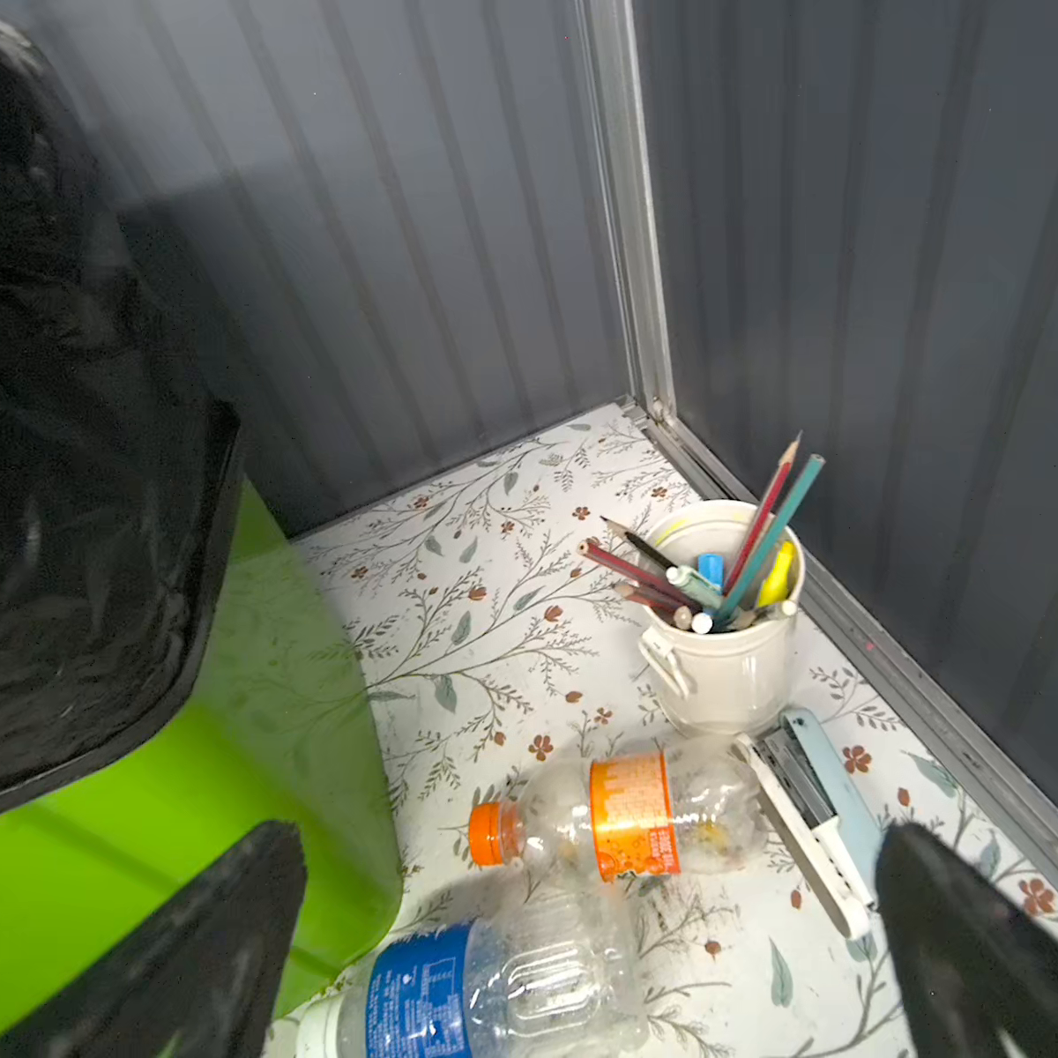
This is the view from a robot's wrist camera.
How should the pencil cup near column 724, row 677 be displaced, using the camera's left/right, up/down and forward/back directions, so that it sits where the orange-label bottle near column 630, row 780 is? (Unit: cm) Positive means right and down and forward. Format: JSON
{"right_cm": -5.2, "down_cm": 4.8, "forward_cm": -1.0}
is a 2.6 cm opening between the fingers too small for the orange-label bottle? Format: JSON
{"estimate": true}
